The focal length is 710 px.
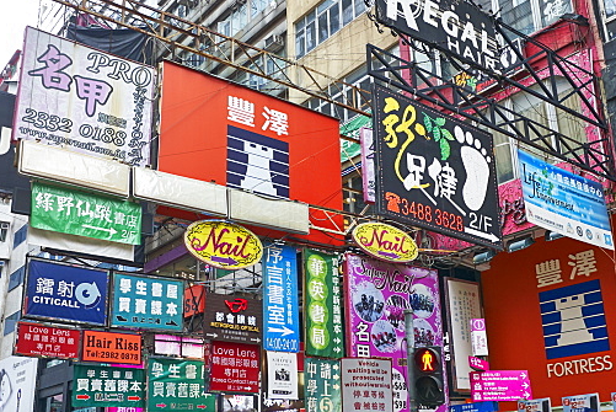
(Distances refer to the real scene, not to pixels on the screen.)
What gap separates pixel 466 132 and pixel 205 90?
7432mm

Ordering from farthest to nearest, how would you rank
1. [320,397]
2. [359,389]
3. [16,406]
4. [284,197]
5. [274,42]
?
1. [16,406]
2. [274,42]
3. [284,197]
4. [320,397]
5. [359,389]

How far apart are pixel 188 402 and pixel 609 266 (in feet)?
35.8

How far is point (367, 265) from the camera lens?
56.0 ft

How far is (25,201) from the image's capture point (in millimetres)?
15386

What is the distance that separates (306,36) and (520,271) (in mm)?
12342

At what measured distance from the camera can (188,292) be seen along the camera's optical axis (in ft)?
60.8

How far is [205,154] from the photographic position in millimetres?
17524

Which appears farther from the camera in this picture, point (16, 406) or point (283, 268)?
point (16, 406)

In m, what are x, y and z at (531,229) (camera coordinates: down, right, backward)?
(0.56, 5.22, -16.69)

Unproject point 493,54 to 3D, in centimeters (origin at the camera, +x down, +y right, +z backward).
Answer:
(-279, 343, -1331)

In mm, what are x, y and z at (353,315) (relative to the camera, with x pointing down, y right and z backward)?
(2551, 1044, -16407)

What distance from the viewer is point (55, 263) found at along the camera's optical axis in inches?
636

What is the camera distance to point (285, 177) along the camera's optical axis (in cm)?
1869

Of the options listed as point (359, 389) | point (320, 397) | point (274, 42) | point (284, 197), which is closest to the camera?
point (359, 389)

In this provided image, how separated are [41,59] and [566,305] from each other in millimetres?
13937

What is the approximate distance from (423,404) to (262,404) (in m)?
15.1

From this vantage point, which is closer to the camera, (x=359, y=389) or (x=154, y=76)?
(x=359, y=389)

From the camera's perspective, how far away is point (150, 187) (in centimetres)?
1621

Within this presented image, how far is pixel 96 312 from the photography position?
16253 millimetres

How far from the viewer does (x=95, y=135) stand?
54.1 feet

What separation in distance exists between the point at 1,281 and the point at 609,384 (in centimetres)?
5450
